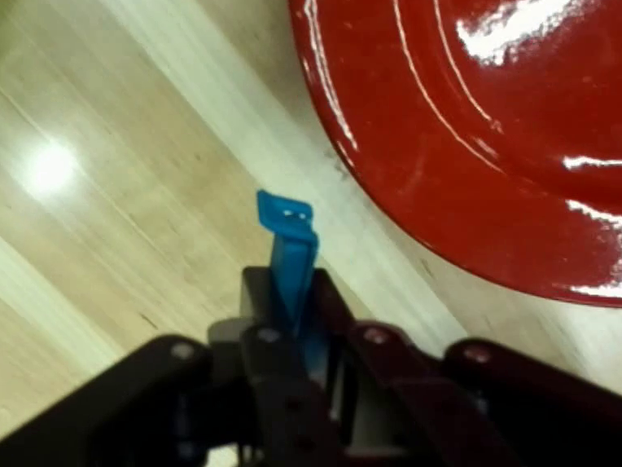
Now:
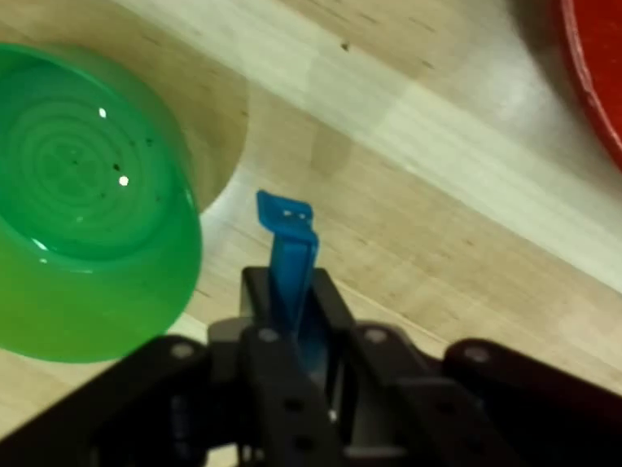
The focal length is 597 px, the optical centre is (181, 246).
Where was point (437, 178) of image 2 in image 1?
[183, 84]
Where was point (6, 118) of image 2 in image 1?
out of view
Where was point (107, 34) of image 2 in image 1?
out of view
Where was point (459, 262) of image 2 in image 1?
[186, 173]
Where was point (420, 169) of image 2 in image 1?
[170, 71]
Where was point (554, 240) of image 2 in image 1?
[264, 172]
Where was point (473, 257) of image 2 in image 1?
[198, 172]
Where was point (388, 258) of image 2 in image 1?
[128, 154]
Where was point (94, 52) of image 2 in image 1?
out of view
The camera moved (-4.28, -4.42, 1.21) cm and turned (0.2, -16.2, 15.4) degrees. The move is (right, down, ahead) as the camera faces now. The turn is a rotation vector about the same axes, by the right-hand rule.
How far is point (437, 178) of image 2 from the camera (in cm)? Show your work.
Match in image 1: (183, 84)
Lens distortion: small
Without the rotation = (183, 84) rotated by (-0.2, 16.2, -15.4) degrees = (309, 64)
Shift in x = 309 - 437 = -128 px
Pixels from centre = 309 - 181 = 128 px
Depth = (focal length * move right - pixels from centre * move ahead) / shift = (597 * (-4.28) - 128 * 1.21) / (-128) = (-2555.16 - 154.88) / (-128) = -2710.04 / (-128) = 21.2 cm
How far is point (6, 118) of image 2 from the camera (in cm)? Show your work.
Match in image 1: out of view, so can't triangulate
Estimated depth: about 23.6 cm
